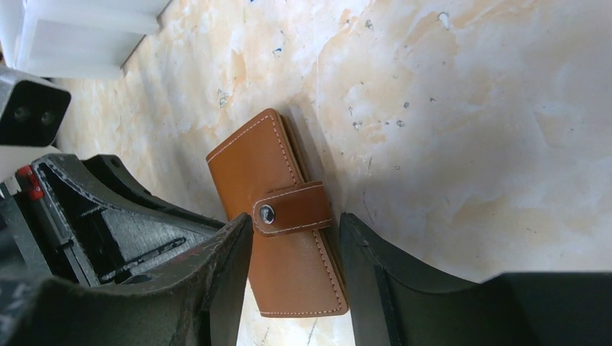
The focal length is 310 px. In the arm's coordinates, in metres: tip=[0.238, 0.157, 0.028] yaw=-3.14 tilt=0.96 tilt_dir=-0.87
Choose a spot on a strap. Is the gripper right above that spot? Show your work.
Strap: at (294, 209)
Going straight down, the gripper lands at: (299, 217)
Gap right in the picture ≈ -0.003 m
Gap up in the picture ≈ 0.003 m
Picture right, in the arm's axes = (cos(yaw), sin(yaw)) = (cos(-3.14), sin(-3.14)) = (-1.000, -0.002)
Picture up, in the arm's axes = (-sin(yaw), cos(yaw)) = (0.002, -1.000)
Move = gap right × picture right + gap up × picture up = -0.003 × (-1.000, -0.002) + 0.003 × (0.002, -1.000) = (0.003, -0.003) m
New position = tip + move = (0.238, 0.157) + (0.003, -0.003) = (0.241, 0.154) m
Distance to move = √(0.003² + (-0.003)²) = 0.004 m
Lined up (within 0.02 m)? 0.004 < 0.02, so yes
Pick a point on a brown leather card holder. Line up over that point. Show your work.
Brown leather card holder: at (266, 189)
Going straight down, the gripper lands at: (299, 217)
Gap right in the picture ≈ -0.024 m
Gap up in the picture ≈ 0.010 m
Picture right, in the arm's axes = (cos(yaw), sin(yaw)) = (cos(-3.14), sin(-3.14)) = (-1.000, -0.002)
Picture up, in the arm's axes = (-sin(yaw), cos(yaw)) = (0.002, -1.000)
Move = gap right × picture right + gap up × picture up = -0.024 × (-1.000, -0.002) + 0.010 × (0.002, -1.000) = (0.024, -0.010) m
New position = tip + move = (0.238, 0.157) + (0.024, -0.010) = (0.262, 0.147) m
Distance to move = √(0.024² + (-0.010)²) = 0.026 m
Lined up to begin with (within 0.02 m)? 0.026 ≥ 0.02, so no
